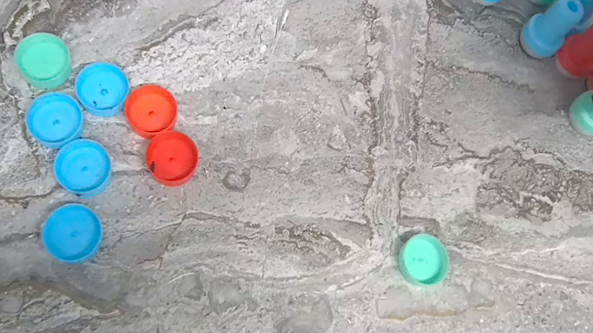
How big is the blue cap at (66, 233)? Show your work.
Real size ≈ 2.7 cm
Edges: (42, 233), (102, 233)
Size in the image = 102 - 42 = 60 px
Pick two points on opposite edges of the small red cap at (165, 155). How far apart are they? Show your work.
Real size ≈ 2.6 cm
Edges: (147, 146), (196, 170)
Size in the image = √((196 - 147)² + (170 - 146)²) = 55 px
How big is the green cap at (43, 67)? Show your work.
Real size ≈ 2.8 cm
Edges: (43, 33), (43, 89)
Size in the image = 89 - 33 = 56 px
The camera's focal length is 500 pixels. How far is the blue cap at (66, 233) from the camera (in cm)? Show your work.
Distance from the camera = focal length · real size / size in the image = 500 · 2.7 / 60 = 22.5 cm
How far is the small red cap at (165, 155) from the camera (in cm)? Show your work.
Distance from the camera = focal length · real size / size in the image = 500 · 2.6 / 55 = 23.6 cm
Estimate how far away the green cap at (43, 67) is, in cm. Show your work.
Distance from the camera = focal length · real size / size in the image = 500 · 2.8 / 56 = 25.0 cm
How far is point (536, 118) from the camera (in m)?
0.316
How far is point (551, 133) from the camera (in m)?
0.315
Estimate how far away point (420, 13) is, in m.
0.321
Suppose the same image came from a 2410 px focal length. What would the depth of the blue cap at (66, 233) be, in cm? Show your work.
Distance from the camera = focal length · real size / size in the image = 2410 · 2.7 / 60 = 108.5 cm
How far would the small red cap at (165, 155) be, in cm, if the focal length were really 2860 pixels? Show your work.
Distance from the camera = focal length · real size / size in the image = 2860 · 2.6 / 55 = 135.2 cm
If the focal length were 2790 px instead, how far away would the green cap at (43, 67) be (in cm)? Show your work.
Distance from the camera = focal length · real size / size in the image = 2790 · 2.8 / 56 = 139.5 cm
